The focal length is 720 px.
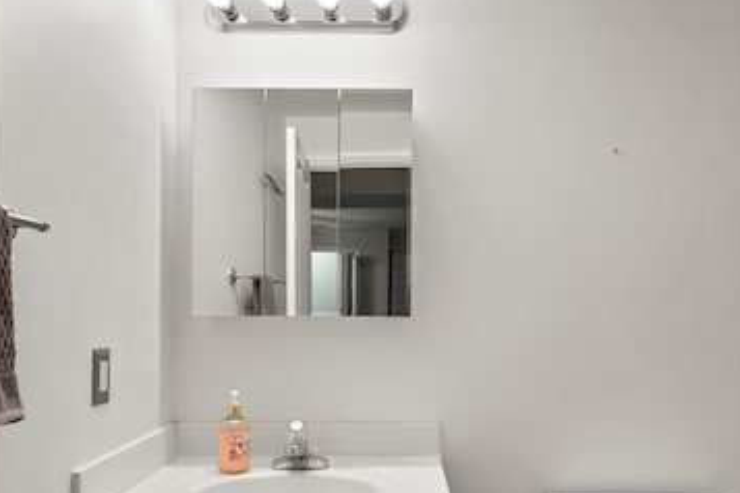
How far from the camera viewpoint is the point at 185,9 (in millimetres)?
2149

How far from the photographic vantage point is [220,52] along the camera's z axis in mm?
2134

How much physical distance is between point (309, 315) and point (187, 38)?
87 cm

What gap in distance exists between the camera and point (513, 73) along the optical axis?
81.9 inches

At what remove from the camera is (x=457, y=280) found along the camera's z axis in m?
2.04

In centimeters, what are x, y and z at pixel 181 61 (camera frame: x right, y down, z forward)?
(-54, -52, 214)

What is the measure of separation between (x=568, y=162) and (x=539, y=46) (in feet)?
1.11

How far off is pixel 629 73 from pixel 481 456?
117cm

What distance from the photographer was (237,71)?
213 cm

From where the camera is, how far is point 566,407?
1988 mm

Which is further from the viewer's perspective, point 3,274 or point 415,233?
point 415,233

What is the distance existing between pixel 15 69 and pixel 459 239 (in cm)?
119

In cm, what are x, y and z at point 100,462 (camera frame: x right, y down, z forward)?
(-57, 46, 152)

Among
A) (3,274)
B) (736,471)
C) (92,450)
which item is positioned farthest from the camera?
(736,471)

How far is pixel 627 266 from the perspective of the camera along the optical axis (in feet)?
6.61

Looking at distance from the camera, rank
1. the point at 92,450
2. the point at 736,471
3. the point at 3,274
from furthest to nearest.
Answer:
1. the point at 736,471
2. the point at 92,450
3. the point at 3,274

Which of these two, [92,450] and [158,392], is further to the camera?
[158,392]

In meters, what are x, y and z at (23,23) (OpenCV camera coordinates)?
(-0.59, -0.38, 1.30)

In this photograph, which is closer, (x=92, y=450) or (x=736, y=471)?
(x=92, y=450)

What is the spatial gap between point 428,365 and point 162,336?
744 millimetres

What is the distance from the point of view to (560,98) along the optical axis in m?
2.07

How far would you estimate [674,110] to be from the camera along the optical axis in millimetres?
2049

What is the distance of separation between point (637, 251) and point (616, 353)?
0.30 meters
